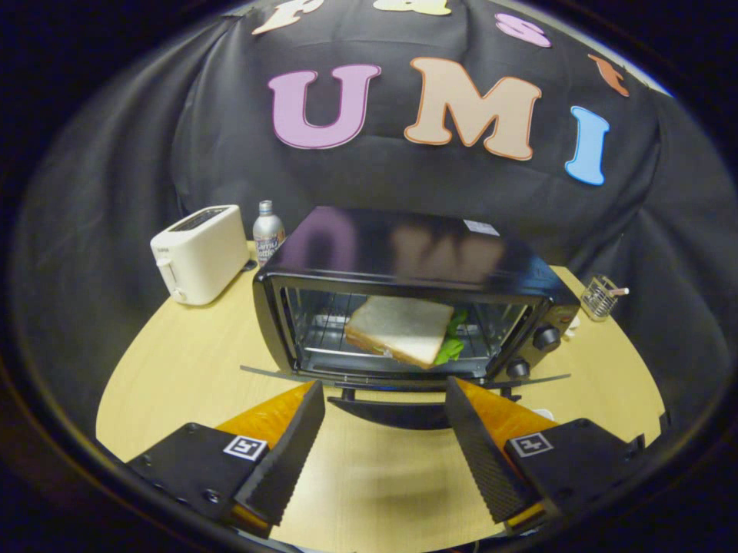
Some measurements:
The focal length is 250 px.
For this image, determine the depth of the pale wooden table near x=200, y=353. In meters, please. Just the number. 0.317
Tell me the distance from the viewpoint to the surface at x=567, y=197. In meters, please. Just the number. 0.545
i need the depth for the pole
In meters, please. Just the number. not in view
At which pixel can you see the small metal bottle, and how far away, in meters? x=267, y=230, 0.436 m
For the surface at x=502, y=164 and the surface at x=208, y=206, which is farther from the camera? surface at x=208, y=206
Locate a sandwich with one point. x=403, y=330
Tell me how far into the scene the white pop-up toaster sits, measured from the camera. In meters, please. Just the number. 0.390
